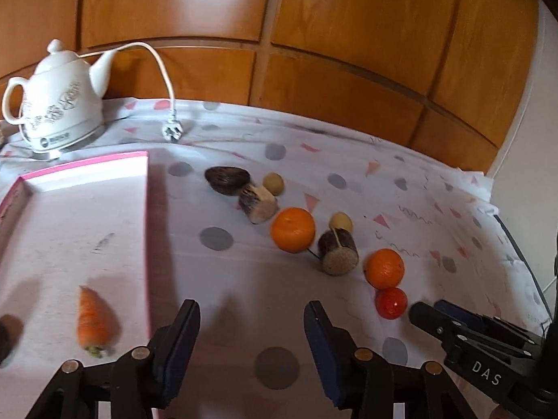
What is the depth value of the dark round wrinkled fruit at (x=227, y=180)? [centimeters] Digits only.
24.8
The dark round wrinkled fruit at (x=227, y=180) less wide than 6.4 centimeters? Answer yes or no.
yes
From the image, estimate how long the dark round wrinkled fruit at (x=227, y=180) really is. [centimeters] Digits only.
4.5
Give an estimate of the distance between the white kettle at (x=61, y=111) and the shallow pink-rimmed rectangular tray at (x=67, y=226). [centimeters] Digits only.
20.9
